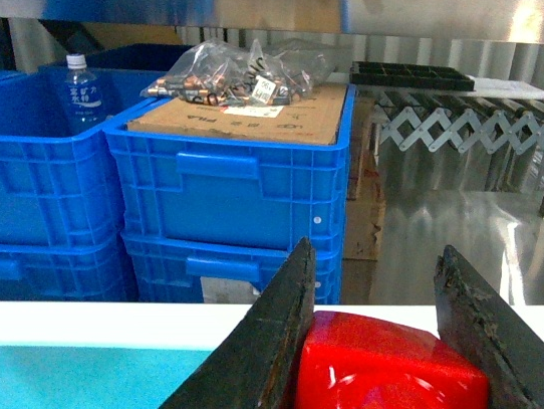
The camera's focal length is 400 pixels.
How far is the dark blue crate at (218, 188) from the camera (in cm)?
54.9
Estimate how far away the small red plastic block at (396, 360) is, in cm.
7.3
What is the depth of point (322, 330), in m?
0.080
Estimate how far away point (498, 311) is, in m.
0.074
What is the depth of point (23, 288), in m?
0.567
